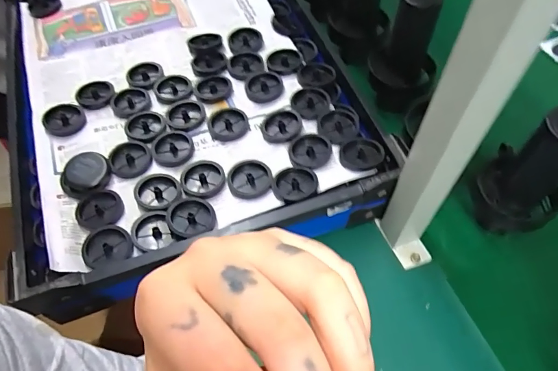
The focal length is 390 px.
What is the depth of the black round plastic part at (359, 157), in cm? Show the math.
Opposite edges: (339, 154), (384, 154)
Real size ≈ 5.6 cm
Size in the image = 384 - 339 = 45 px
Depth = focal length * real size / size in the image = 390 * 5.6 / 45 = 48.5 cm
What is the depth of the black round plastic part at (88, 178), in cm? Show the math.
Opposite edges: (60, 175), (111, 175)
Real size ≈ 6.1 cm
Size in the image = 111 - 60 = 51 px
Depth = focal length * real size / size in the image = 390 * 6.1 / 51 = 46.6 cm
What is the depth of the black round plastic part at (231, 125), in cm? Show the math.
Opposite edges: (207, 125), (249, 125)
Real size ≈ 5.7 cm
Size in the image = 249 - 207 = 42 px
Depth = focal length * real size / size in the image = 390 * 5.7 / 42 = 52.9 cm
